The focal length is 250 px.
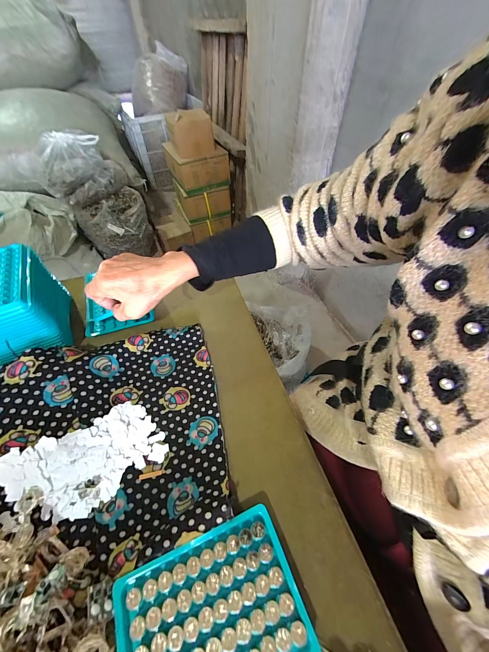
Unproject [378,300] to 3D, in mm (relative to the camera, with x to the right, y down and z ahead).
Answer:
(531, -103, 999)

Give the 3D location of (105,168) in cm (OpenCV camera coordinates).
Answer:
(-70.8, -80.2, 127.9)

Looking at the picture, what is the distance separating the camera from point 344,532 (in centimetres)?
23.2

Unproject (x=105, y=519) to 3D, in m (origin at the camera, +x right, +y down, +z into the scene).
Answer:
(-0.128, 0.177, 0.231)

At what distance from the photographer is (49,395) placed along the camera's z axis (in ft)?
0.879

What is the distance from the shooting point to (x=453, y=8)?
1.892 ft

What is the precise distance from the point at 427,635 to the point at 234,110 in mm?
2394

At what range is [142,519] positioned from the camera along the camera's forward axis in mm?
234

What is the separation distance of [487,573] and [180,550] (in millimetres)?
231

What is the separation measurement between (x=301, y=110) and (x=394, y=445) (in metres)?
1.092

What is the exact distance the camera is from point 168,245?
1.570 m

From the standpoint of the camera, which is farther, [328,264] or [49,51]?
[49,51]

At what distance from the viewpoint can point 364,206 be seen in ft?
0.807

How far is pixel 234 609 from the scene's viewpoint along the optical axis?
0.189m

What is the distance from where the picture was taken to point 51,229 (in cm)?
123.4

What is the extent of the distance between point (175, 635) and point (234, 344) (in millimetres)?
270

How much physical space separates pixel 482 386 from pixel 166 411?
28.4 cm

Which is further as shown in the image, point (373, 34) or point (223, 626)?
point (373, 34)

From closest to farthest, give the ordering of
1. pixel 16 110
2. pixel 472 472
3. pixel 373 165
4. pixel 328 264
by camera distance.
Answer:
1. pixel 472 472
2. pixel 373 165
3. pixel 328 264
4. pixel 16 110

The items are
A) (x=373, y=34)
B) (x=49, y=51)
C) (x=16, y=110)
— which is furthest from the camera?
(x=49, y=51)

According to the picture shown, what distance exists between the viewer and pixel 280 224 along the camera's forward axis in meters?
0.351

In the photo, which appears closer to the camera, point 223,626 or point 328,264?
point 223,626

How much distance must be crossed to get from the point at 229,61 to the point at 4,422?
6.835 ft
